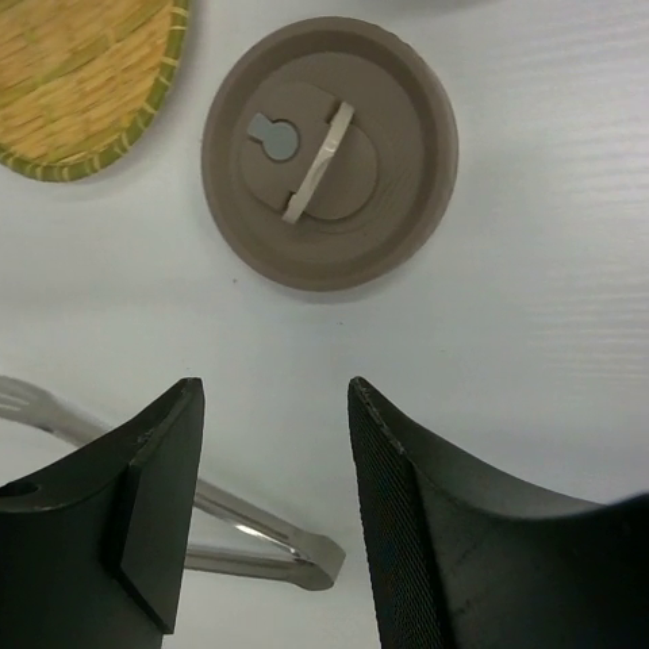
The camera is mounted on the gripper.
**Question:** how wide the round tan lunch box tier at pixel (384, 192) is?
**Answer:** 115 millimetres

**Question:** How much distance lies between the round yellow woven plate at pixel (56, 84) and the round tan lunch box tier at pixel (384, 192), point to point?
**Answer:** 193 millimetres

